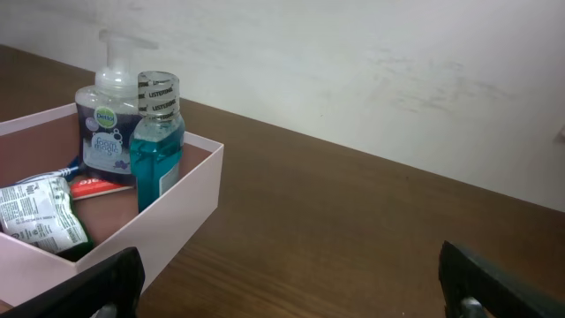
- If you want to line up with the bottle seen at (157, 142), is it a left or a right move?
- left
- If you want to line up with the box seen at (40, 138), is it a left or a right move?
- left
- Along the viewing direction, how far away is the bottle seen at (157, 142)? Round it.
- about 23 centimeters
- What's the distance from my viewpoint to the box? Round it.
- about 31 centimeters
